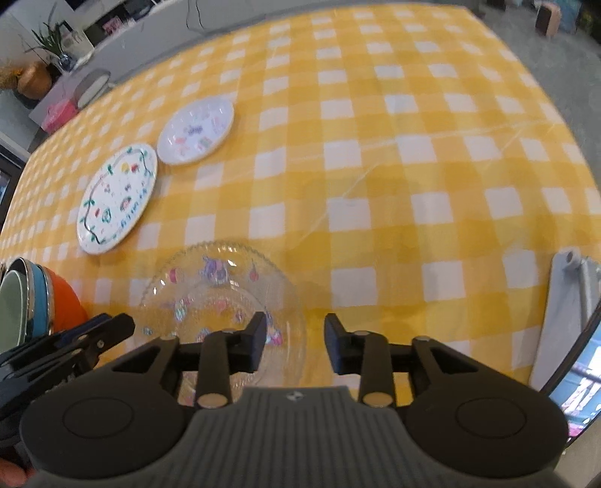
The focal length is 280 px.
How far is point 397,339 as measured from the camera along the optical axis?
17.4 centimetres

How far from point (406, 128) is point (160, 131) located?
294mm

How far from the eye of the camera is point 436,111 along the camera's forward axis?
221 mm

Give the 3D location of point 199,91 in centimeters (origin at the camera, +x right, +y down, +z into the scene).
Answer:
(-13.0, -22.0, 32.2)

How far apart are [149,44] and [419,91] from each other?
70.95 inches

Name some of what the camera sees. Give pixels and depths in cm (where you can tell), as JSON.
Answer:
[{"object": "small white plate", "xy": [195, 131], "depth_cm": 28.5}, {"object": "clear glass plate", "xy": [221, 288]}, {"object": "grey stand", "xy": [570, 300]}, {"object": "large white fruit-pattern plate", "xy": [116, 198], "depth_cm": 28.5}]

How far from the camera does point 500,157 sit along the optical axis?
19.1 cm

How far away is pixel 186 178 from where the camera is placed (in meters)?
0.27

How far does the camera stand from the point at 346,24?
11.93 inches

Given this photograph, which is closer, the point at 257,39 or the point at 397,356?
the point at 397,356

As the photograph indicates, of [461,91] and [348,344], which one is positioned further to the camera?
[461,91]

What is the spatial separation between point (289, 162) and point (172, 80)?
0.983ft

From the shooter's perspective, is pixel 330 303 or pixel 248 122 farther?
pixel 248 122

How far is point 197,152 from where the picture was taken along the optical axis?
0.27 m

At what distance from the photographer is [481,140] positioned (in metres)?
0.20

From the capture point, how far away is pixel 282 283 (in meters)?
0.20

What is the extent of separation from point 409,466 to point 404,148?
9.15 inches

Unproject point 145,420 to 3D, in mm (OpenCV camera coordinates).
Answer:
(-31, 35, 45)
